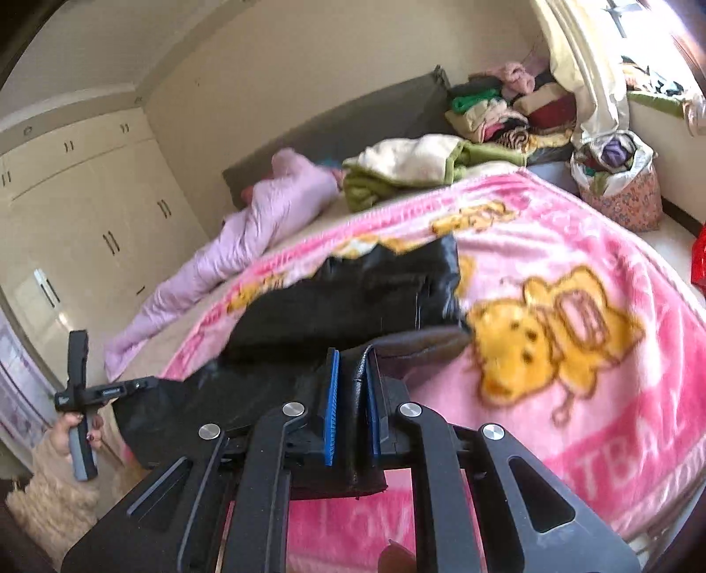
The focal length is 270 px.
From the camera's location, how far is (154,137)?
220.0 centimetres

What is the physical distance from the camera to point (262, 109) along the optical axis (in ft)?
6.616

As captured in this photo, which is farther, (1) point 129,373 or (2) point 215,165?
(2) point 215,165

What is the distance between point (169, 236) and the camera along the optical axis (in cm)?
235.3

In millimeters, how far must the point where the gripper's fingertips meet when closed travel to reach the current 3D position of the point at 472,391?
175

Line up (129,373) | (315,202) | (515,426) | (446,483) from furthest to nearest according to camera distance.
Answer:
1. (315,202)
2. (129,373)
3. (515,426)
4. (446,483)

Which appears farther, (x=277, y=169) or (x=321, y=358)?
(x=277, y=169)

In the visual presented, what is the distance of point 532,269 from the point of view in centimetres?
32.9

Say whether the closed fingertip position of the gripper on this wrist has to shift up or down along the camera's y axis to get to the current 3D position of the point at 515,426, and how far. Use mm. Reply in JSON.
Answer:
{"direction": "down", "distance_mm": 86}

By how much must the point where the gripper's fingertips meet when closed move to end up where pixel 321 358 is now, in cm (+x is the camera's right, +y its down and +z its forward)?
(-4.4, 6.5, 25.5)

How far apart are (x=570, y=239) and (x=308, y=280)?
20.49 inches

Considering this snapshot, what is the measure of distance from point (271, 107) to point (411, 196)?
195.3 centimetres

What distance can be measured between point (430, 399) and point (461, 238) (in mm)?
344

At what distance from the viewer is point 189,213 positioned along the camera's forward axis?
2.683 meters

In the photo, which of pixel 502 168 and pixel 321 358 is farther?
pixel 502 168

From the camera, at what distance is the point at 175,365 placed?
59.1 cm

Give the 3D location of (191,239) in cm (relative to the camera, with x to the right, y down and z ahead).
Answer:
(-179.5, -55.1, 265.0)

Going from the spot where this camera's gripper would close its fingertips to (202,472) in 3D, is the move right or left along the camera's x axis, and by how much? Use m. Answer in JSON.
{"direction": "left", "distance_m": 0.038}

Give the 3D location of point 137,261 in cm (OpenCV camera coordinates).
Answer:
(-196.3, -25.1, 192.4)

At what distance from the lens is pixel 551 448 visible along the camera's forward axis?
15.1 cm

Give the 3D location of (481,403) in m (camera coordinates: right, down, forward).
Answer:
(0.126, 0.111, 0.223)

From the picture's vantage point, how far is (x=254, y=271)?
3.007ft

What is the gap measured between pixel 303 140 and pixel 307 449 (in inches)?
92.46

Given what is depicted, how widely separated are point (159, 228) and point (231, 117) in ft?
4.374

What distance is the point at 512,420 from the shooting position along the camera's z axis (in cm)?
19.2

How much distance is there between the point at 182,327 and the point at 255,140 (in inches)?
81.04

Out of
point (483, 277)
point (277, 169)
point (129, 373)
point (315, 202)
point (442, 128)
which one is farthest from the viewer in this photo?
point (442, 128)
